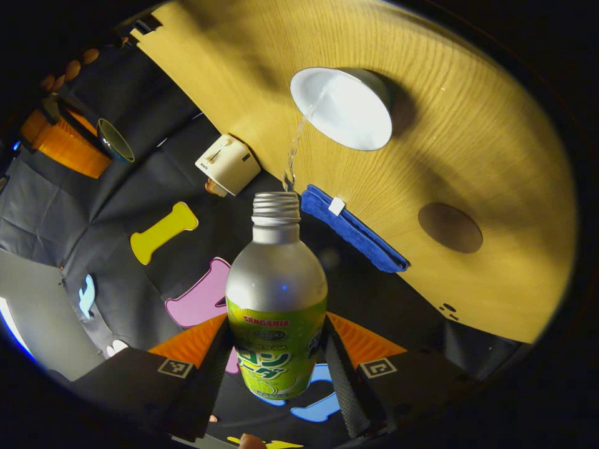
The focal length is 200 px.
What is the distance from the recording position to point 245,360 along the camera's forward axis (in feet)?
0.311

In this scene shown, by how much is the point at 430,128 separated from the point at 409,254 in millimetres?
327

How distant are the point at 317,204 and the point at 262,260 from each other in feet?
1.463

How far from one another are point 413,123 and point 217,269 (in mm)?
652

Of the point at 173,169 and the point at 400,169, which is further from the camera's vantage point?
the point at 173,169

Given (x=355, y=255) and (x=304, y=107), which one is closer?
(x=304, y=107)

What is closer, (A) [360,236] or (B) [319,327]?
(B) [319,327]

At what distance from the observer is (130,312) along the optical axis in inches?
20.43

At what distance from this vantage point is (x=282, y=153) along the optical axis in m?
0.451

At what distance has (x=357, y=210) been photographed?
0.415 meters

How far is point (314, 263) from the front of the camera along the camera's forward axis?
107mm

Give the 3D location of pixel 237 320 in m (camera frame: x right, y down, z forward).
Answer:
(-0.032, 0.058, 0.093)

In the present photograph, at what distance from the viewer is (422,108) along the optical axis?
0.105 metres

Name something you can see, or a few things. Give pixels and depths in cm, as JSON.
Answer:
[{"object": "white-lined teacup", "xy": [341, 107], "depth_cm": 12.0}, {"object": "green label", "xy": [276, 353], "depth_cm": 8.7}, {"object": "blue folded cloth", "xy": [354, 232], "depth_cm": 48.5}, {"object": "round brown coaster", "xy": [450, 227], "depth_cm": 20.1}]

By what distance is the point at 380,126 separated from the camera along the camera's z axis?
0.109 meters

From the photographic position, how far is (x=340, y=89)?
102 millimetres

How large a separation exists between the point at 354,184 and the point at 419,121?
0.206 metres

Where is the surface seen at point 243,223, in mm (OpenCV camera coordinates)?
(-195, -4, 689)
